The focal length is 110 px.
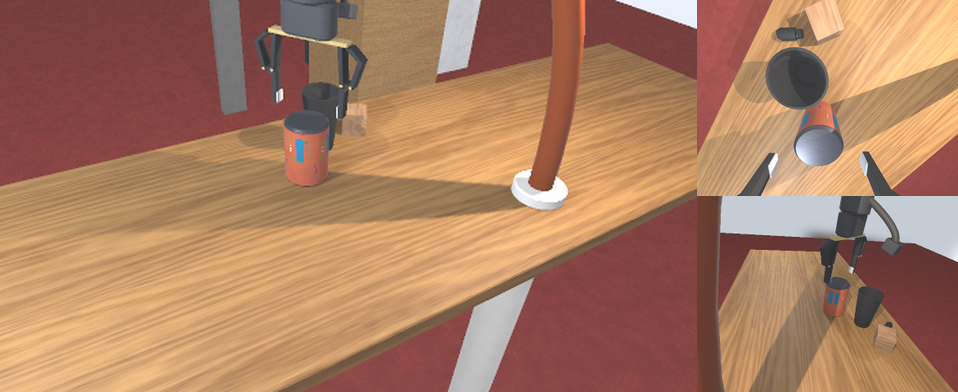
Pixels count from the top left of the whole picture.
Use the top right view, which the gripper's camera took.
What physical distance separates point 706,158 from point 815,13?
0.429 meters

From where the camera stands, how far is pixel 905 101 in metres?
0.263

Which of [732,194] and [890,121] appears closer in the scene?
[890,121]

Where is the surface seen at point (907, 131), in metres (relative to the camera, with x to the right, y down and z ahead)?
(0.214, 0.091, 0.290)

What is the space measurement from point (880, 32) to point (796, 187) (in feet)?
1.527

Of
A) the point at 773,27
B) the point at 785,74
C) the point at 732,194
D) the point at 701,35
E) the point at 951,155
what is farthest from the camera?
the point at 951,155

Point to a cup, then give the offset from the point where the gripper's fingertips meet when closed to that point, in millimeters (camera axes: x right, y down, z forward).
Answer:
(797, 78), offset (-50, -115, 78)

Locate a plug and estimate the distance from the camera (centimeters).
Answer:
(790, 33), 18.9 centimeters

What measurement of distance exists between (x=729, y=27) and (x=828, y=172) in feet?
4.410

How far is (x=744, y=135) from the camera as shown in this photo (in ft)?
0.881

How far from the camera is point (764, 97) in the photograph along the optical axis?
24.2cm

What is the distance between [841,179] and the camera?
0.331 m

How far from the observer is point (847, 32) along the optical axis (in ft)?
0.694

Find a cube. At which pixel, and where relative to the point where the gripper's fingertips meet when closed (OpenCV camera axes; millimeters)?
(824, 21), offset (6, -193, 27)

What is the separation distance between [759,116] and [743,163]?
0.157 m

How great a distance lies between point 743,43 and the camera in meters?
0.984

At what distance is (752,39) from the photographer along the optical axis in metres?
0.978

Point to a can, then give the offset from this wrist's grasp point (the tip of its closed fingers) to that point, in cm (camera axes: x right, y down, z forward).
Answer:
[819,136], offset (-0.2, -2.3, 1.3)

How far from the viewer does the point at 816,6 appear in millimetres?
159

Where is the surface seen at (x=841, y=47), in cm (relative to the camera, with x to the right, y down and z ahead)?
(2.8, -10.2, 22.0)

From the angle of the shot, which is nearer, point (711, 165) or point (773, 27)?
point (773, 27)
